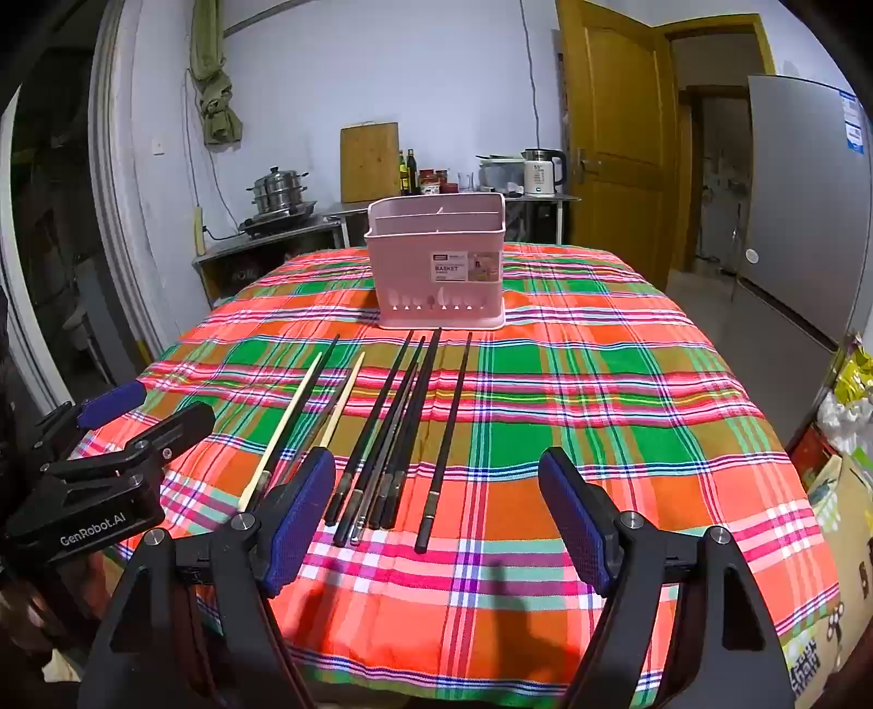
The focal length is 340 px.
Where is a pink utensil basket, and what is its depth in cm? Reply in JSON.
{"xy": [435, 250], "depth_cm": 32.7}
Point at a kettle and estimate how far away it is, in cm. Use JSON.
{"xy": [540, 180], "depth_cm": 132.0}
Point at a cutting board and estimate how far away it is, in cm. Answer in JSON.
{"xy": [368, 149], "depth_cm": 148.8}
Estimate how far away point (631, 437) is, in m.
0.21
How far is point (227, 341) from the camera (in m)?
0.40
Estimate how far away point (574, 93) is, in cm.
114.9
